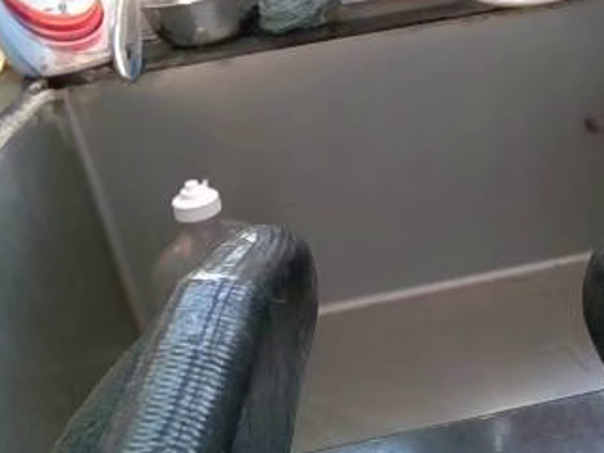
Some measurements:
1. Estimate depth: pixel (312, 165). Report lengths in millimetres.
That's 561 millimeters.
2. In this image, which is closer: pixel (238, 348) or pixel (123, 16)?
It's pixel (238, 348).
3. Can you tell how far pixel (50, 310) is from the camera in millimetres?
449 millimeters from the camera.
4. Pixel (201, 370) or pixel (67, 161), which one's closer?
Pixel (201, 370) is nearer the lens.
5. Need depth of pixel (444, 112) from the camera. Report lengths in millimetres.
I'd estimate 547 millimeters.
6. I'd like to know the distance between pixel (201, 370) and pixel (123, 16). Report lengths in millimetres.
Around 492 millimeters, point to point.
